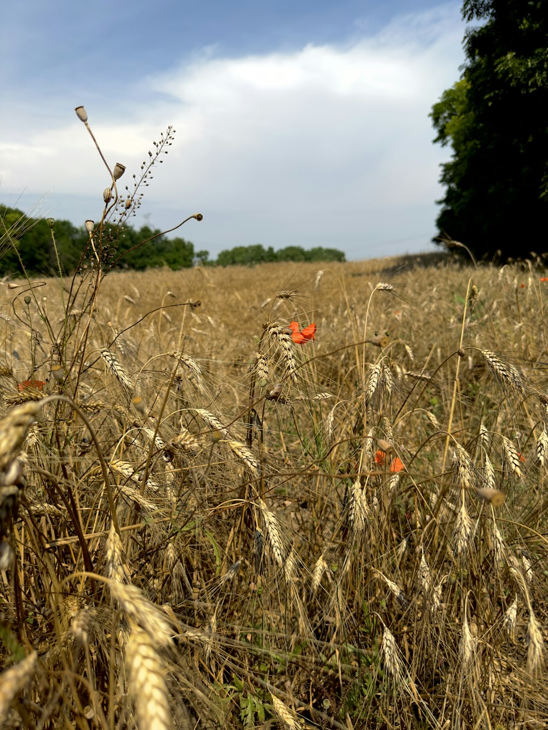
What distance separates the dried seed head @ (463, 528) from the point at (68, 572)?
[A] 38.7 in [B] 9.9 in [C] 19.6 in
C

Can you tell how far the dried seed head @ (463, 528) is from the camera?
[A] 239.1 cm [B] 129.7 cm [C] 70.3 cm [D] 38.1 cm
C

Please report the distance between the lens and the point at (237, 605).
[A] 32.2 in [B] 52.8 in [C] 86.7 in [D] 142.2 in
A

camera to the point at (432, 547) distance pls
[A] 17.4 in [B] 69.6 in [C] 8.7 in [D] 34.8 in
D

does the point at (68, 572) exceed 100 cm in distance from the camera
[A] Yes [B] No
B

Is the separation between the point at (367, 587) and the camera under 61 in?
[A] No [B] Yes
B

